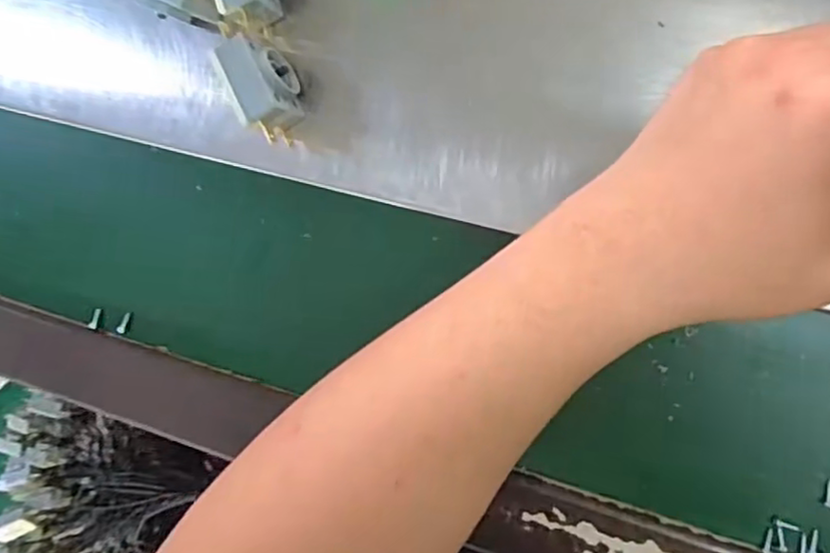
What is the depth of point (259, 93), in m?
0.279
